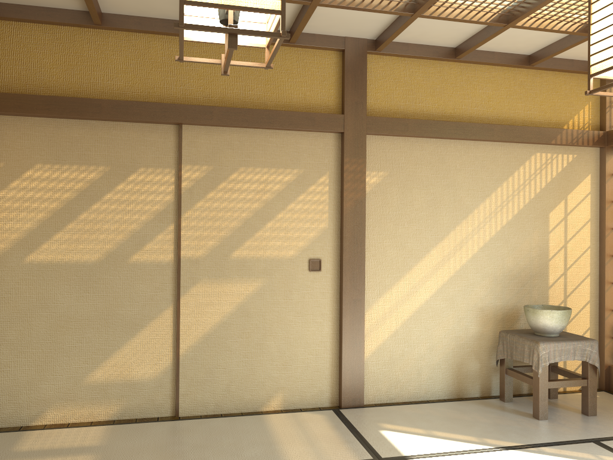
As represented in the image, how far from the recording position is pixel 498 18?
12.4 feet

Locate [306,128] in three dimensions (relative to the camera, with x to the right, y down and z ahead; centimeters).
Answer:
(0, -81, 421)

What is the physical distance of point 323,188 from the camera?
14.2ft

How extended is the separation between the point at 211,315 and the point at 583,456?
8.92 feet

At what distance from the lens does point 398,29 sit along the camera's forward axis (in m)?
3.89

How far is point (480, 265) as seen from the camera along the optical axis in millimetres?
4635

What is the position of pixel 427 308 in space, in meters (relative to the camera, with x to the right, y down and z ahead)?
(1.03, 0.67, 4.52)

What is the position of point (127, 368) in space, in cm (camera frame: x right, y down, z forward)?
(-135, 104, 399)

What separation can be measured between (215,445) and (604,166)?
412 centimetres

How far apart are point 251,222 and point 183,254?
576 millimetres

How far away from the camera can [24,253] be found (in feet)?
12.6

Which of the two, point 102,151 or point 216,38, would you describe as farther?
point 102,151

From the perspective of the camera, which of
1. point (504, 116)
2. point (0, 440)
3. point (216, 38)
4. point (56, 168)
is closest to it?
point (216, 38)

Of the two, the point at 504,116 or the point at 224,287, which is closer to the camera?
the point at 224,287

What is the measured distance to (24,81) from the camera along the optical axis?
3809mm

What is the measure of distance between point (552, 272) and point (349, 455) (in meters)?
2.64

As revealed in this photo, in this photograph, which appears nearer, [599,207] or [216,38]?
[216,38]

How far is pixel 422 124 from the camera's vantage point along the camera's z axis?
4.44 meters

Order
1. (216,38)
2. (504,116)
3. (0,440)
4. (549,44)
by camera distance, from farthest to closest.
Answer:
1. (504,116)
2. (549,44)
3. (0,440)
4. (216,38)

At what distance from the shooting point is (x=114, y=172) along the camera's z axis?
3972 mm

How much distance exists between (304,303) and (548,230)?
2333mm

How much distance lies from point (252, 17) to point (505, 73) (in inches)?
156

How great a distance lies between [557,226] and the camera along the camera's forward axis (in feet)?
15.8
